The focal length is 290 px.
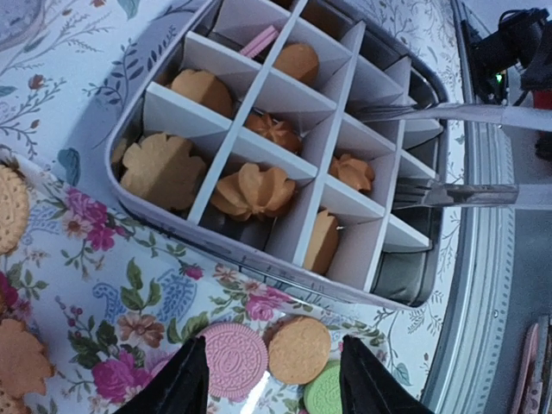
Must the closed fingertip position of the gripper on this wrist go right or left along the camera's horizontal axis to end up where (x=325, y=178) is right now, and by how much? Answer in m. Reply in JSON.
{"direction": "right", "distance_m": 0.025}

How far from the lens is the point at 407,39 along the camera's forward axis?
290mm

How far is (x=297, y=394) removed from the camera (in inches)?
6.28

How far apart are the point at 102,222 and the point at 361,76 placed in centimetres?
18.2

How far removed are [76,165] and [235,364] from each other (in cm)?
14.1

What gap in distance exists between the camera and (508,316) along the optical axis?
28.5cm

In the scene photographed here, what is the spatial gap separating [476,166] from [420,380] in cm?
24.9

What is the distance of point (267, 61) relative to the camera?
0.453ft

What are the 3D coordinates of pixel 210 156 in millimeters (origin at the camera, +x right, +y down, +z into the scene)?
(-32, -24, 146)

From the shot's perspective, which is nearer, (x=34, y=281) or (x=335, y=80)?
(x=34, y=281)

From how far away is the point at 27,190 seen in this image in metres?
0.12

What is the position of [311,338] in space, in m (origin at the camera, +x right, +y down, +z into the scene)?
(0.023, 0.081, 0.163)

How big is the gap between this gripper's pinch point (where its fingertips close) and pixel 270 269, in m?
0.05

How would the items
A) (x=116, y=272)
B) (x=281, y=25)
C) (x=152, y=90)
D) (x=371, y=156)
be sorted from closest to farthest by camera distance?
(x=152, y=90) → (x=116, y=272) → (x=281, y=25) → (x=371, y=156)

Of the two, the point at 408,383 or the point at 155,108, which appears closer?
the point at 155,108

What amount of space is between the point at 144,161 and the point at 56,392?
138 millimetres

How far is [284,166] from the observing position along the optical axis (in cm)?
13.6

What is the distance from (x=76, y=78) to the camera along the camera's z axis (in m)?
0.14

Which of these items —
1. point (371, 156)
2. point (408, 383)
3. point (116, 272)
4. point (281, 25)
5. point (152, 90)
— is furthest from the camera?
point (408, 383)

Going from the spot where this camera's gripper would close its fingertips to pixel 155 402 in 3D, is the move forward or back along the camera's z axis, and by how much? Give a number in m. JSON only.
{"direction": "back", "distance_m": 0.039}

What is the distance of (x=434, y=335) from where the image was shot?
221 millimetres

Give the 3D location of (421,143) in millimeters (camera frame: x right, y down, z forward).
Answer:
(115, -46, 206)

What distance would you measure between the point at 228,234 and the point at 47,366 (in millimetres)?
123

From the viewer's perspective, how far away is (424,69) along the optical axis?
0.654ft

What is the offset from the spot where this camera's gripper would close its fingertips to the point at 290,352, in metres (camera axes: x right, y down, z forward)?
(0.010, 0.035, 0.063)

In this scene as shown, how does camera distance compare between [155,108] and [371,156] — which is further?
[371,156]

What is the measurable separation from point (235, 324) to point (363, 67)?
0.18 meters
